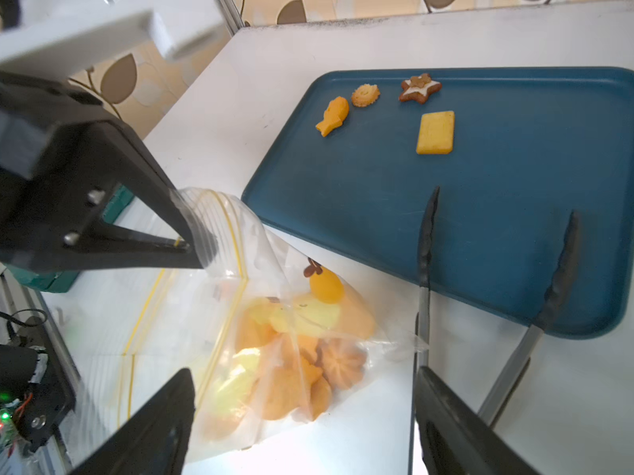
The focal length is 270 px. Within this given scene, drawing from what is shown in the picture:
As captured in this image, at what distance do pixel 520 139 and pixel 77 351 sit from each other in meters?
0.60

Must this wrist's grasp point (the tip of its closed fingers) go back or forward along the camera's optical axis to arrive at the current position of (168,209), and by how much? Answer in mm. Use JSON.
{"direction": "forward", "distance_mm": 45}

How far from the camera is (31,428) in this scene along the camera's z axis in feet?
1.00

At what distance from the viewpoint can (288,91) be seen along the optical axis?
18.19 inches

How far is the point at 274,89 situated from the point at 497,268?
43.4 cm

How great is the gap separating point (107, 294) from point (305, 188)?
340mm

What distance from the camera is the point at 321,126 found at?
37.5cm

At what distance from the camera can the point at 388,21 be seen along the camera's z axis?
1.513 feet

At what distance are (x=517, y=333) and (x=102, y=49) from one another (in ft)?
1.02

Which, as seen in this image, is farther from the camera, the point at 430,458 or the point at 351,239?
the point at 351,239

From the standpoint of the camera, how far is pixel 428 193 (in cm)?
28.8

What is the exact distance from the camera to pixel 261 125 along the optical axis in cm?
44.3

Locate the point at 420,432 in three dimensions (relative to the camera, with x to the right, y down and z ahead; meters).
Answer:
(0.036, 0.063, 0.097)

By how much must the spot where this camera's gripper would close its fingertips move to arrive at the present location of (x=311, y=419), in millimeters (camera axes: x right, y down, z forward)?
(1, 91, 126)

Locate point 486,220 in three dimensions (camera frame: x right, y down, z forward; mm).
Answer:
(155, -15, 258)

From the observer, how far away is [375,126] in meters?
0.35

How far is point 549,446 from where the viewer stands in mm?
188

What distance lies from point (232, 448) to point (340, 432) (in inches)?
3.61

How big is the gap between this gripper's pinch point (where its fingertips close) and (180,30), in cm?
14.7

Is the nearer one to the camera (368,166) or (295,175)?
(368,166)

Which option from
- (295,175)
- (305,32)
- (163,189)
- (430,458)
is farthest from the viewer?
(305,32)

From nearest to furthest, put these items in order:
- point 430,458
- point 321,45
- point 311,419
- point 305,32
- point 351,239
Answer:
point 430,458, point 311,419, point 351,239, point 321,45, point 305,32

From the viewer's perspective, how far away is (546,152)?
0.883 feet

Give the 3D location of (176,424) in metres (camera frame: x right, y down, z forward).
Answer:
(-0.045, 0.055, 0.082)

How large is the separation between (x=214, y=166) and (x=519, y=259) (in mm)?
416

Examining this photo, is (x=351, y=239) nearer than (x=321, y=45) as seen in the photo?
Yes

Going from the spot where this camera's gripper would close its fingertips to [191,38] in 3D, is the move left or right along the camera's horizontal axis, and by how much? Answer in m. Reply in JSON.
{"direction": "left", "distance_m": 0.051}
